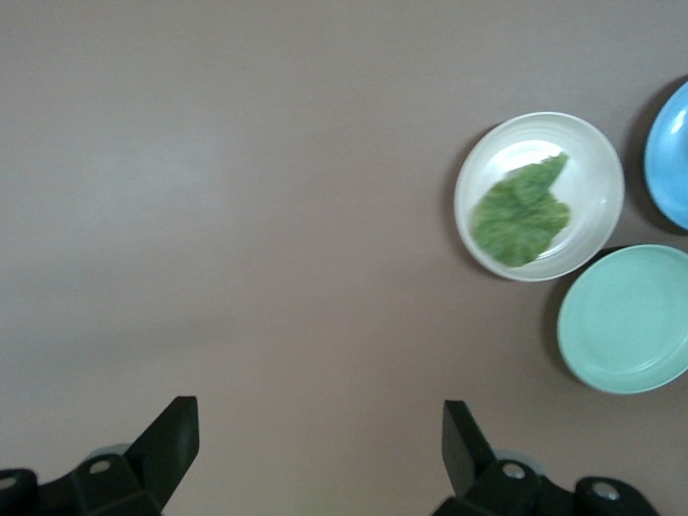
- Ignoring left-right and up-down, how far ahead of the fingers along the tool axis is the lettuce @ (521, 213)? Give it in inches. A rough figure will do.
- 14 in forward.
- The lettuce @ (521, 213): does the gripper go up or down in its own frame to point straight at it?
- Up.
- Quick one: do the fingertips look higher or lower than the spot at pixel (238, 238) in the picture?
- Lower.
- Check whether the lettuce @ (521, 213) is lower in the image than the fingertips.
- No.
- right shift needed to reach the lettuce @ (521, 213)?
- yes
